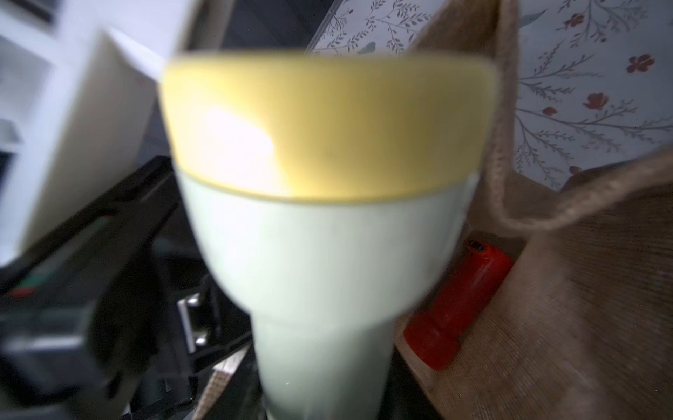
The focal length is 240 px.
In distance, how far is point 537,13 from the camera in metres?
0.265

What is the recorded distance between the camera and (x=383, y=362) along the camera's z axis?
6.6 centimetres

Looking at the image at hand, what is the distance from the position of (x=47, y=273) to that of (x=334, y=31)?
492 mm

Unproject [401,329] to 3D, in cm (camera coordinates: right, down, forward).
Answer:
(7.2, 11.1, 22.8)

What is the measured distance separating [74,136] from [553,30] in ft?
1.313

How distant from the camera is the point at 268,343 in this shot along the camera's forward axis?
0.062 metres

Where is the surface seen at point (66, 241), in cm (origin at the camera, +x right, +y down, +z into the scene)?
(-7.4, 0.9, 6.7)

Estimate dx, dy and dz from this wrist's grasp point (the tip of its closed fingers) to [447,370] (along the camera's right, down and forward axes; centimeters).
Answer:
(10.1, 7.8, 10.3)

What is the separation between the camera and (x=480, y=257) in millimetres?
203

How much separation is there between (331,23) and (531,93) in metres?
0.348

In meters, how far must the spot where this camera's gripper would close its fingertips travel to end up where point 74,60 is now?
0.110

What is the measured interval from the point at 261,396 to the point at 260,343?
0.054 feet

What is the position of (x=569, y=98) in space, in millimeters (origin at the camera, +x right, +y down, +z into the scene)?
(244, -102, 237)

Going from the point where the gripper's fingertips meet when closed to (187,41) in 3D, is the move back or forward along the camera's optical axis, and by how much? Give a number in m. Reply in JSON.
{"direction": "back", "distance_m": 0.040}

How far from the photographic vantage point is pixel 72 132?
0.202ft

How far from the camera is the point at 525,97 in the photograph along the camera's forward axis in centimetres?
25.6

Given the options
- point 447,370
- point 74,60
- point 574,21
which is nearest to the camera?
point 74,60

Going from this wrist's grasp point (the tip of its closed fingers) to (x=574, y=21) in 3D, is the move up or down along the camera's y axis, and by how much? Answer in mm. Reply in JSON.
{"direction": "up", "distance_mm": 231}

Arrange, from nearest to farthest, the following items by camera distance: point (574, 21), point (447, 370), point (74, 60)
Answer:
point (74, 60) < point (447, 370) < point (574, 21)

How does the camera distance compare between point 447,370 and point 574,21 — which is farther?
point 574,21

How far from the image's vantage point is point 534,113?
0.250 meters

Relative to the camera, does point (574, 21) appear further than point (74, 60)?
Yes

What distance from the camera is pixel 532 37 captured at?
26.3cm

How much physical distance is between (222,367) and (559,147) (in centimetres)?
32.9

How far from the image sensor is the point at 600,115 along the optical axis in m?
0.223
